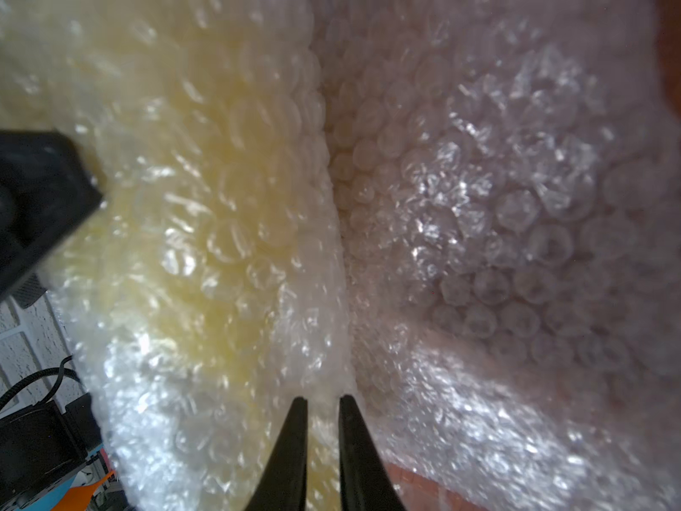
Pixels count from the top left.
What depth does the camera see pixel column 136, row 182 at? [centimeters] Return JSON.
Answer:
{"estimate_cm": 6.6}
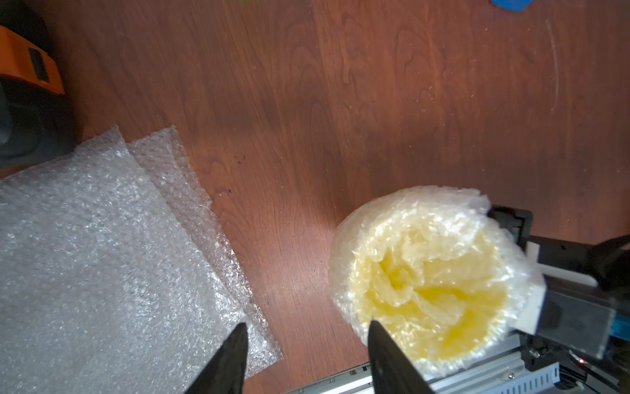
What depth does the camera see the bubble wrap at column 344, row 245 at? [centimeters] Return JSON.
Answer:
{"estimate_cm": 13.9}
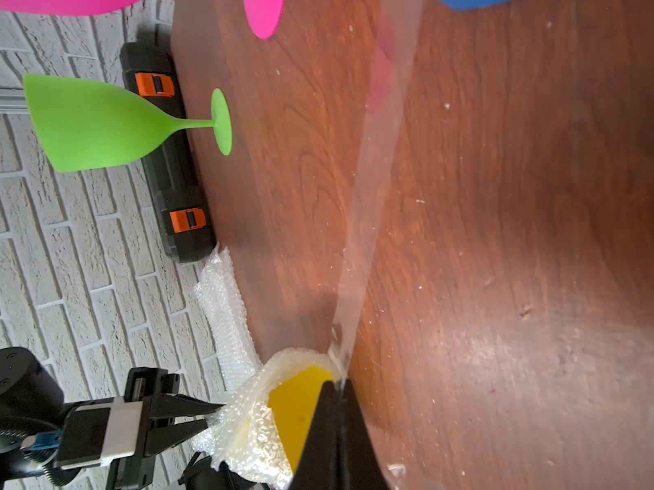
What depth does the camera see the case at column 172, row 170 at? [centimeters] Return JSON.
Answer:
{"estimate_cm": 50.3}
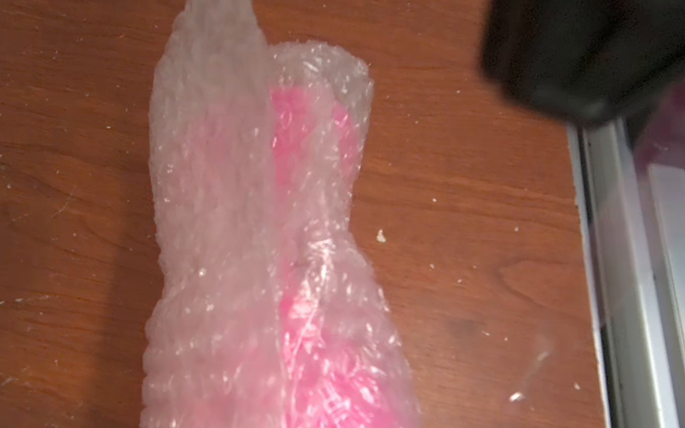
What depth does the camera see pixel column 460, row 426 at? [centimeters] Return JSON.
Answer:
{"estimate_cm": 19.0}
